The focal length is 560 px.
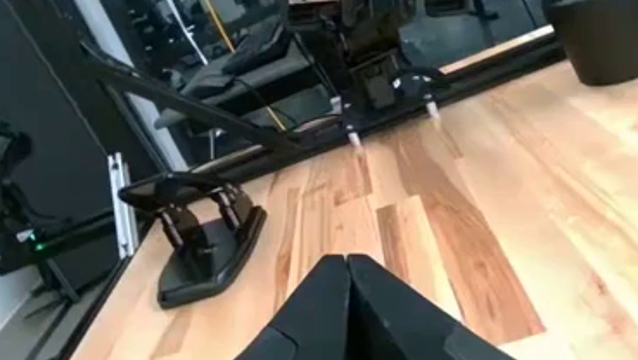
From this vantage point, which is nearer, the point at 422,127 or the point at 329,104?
the point at 422,127

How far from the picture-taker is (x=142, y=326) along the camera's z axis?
1.689ft

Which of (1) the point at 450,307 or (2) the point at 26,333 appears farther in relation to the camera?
(2) the point at 26,333

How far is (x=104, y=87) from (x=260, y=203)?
0.274 m

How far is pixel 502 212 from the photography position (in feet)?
1.483

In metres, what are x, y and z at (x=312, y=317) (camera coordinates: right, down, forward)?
(-0.001, 0.019, 0.076)

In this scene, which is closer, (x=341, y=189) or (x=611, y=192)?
(x=611, y=192)

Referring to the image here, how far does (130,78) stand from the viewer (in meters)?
0.726

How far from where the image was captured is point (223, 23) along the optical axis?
12.050 ft

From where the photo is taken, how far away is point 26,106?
295.6 cm

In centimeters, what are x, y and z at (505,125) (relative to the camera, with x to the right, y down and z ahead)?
(19.5, -5.7, 59.3)

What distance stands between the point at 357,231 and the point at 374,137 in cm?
22.5

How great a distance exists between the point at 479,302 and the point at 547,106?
30.7cm

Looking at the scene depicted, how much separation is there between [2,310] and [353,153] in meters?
2.990

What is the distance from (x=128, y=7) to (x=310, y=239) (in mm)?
3528

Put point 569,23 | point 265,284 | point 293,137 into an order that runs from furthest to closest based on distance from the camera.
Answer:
point 293,137 > point 569,23 > point 265,284

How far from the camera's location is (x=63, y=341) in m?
0.553

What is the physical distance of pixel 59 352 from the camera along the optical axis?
0.534 meters

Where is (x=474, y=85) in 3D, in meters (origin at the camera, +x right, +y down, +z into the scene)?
(0.198, -0.121, 0.722)

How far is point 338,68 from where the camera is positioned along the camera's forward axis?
743 millimetres

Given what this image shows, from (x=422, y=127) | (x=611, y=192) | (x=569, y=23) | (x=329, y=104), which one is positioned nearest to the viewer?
(x=611, y=192)

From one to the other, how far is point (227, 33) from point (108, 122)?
10.178 ft

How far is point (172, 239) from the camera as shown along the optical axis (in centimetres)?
59.6
